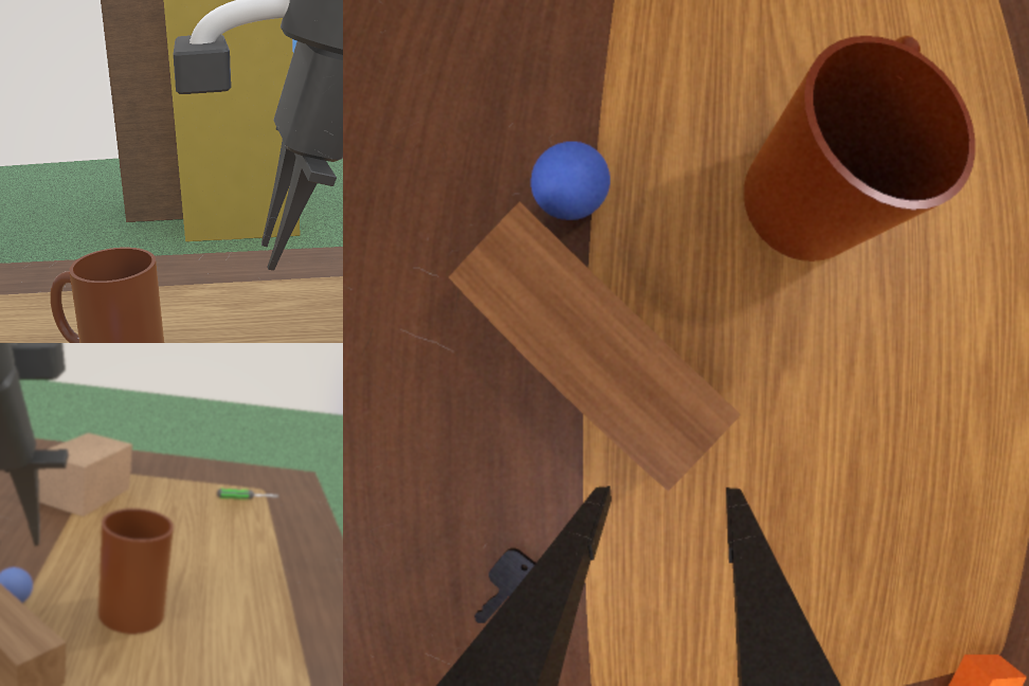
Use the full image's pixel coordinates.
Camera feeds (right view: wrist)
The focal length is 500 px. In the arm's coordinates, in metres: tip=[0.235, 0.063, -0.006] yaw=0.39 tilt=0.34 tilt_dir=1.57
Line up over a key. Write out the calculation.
Key: at (505, 580)
Where the gripper would land: (656, 432)
Error right in the image ≈ -0.083 m
Error up in the image ≈ -0.090 m
Image right, in the arm's axes = (cos(yaw), sin(yaw)) = (cos(0.39), sin(0.39)) = (0.925, 0.380)
Image up, in the arm's axes = (-sin(yaw), cos(yaw)) = (-0.380, 0.925)
Move = error right · image right + error up · image up = -0.083 · (0.925, 0.380) + (-0.090) · (-0.380, 0.925) = (-0.043, -0.115) m
Goal = tip + move = (0.235, 0.063) + (-0.043, -0.115) = (0.192, -0.052) m
Distance to move = √((-0.043)² + (-0.115)²) = 0.123 m
Lined up before the move (within 0.02 m)? 0.123 ≥ 0.02, so no
